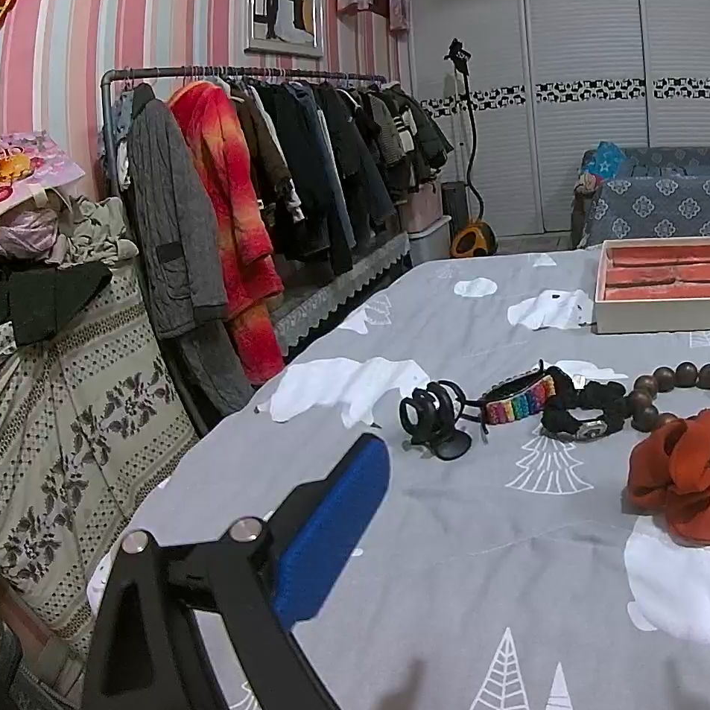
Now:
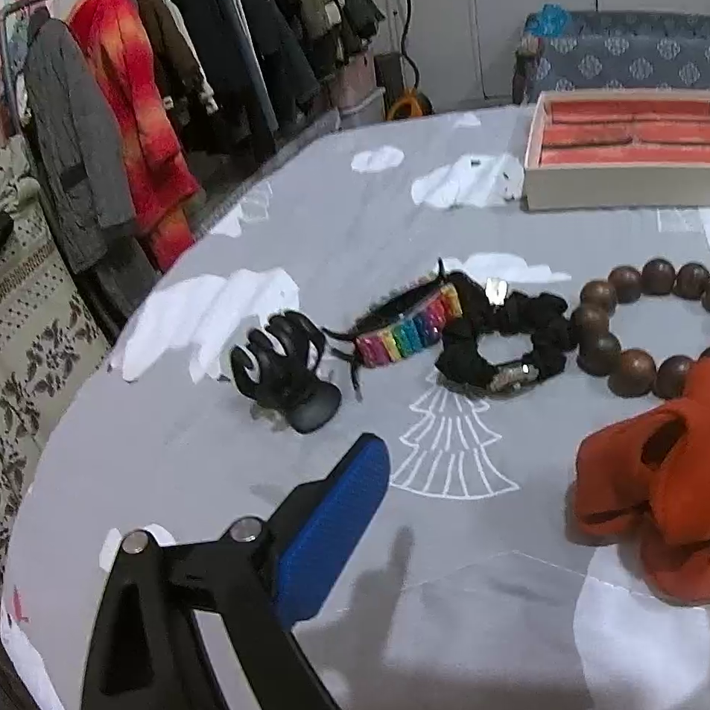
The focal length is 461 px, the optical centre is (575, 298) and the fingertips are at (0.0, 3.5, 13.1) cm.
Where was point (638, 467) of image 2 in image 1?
[662, 455]
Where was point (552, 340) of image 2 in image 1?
[616, 409]
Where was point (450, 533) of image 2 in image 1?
[549, 511]
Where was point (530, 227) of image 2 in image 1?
[598, 343]
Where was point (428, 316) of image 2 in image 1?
[534, 393]
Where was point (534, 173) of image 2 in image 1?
[601, 306]
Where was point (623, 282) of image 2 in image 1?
[662, 378]
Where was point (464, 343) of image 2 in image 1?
[559, 410]
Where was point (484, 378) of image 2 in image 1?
[573, 428]
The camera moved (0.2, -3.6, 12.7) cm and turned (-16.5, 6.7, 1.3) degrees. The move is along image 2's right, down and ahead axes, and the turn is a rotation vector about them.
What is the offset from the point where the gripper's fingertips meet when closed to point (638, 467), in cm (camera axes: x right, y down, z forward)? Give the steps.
In image 1: (662, 455)
Lens distortion: small
Corrected for the turn = (662, 455) rotated by (16.5, -6.7, -1.3) degrees = (606, 314)
Shift in y = 314 - 467 = -153 px
Pixels from centre = 314 - 298 = 16 px
Depth = (focal length * move down - pixels from centre * move ahead) / shift = (461 * (-3.6) - 16 * 12.7) / (-153) = (-1659.6 - 203.2) / (-153) = -1862.8 / (-153) = 12.2 cm
Right of the camera ≈ 1.8 cm
Down from the camera ≈ 4.7 cm
From the fingertips = (right, down, depth) - fingertips = (1.8, 4.7, 12.2) - (0.0, 3.5, 13.1) = (1.8, 1.2, -0.9) cm
Between the fingers? yes
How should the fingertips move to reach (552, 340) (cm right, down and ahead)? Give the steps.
In image 1: (616, 409)
Lens distortion: small
Corrected for the turn = (616, 409) rotated by (16.5, -6.7, -1.3) degrees = (562, 274)
Shift in y = 274 - 340 = -66 px
Pixels from centre = 274 - 298 = -24 px
Depth = (focal length * move down - pixels from centre * move ahead) / shift = (461 * (-3.6) - (-24) * 12.7) / (-66) = (-1659.6 - (-304.8)) / (-66) = -1354.8 / (-66) = 20.5 cm
Right of the camera = (x - centre x) * depth / focal length = (552 - 575) * 20.5 / 461 = -1.0 cm
Down from the camera = (y - centre y) * depth / focal length = (340 - 298) * 20.5 / 461 = 1.9 cm
From the fingertips = (right, down, depth) - fingertips = (-1.0, 1.9, 20.5) - (0.0, 3.5, 13.1) = (-1.0, -1.6, 7.4) cm
Between the fingers? no
